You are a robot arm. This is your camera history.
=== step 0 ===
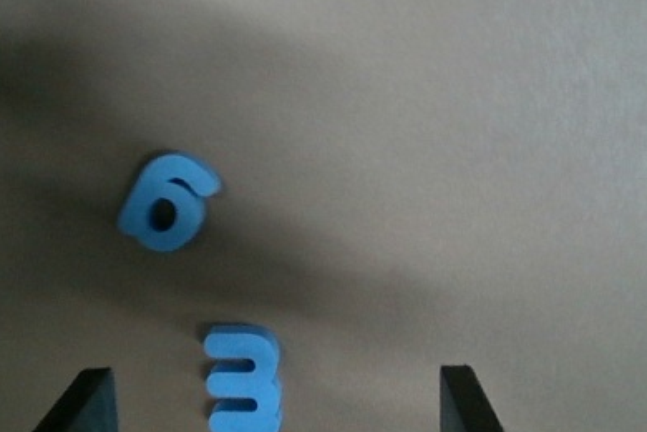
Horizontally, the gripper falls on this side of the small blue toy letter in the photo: right
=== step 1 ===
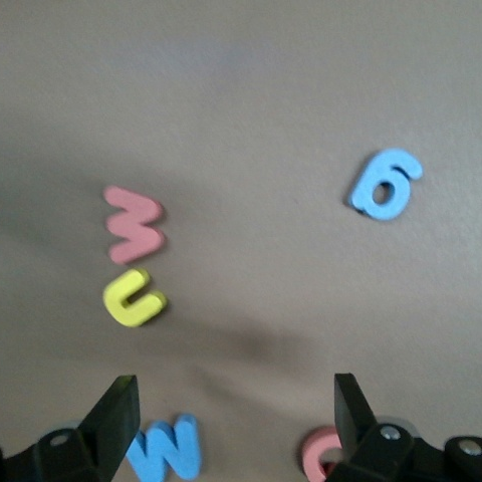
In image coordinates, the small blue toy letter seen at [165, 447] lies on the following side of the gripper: left.
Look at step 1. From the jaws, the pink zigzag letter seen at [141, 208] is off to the left as seen in the photo.
